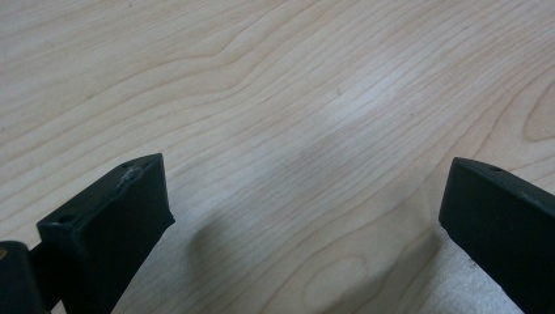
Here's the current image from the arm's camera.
- Compared with the small oval knot at (340, 281), is the spot at (528, 79) farther from the camera?
(A) No
(B) Yes
- B
- Find the distance between the spot at (75, 51) and the camera.
(A) 15.9 centimeters
(B) 9.1 centimeters
(C) 27.6 centimeters
- A
- If I'm looking through this camera, how far away is the spot at (189, 268)?
(A) 10.2 centimeters
(B) 2.3 centimeters
(C) 4.8 centimeters
- A
- I want to know how far the spot at (395, 177) is from the camera.
(A) 17.8 centimeters
(B) 11.0 centimeters
- B
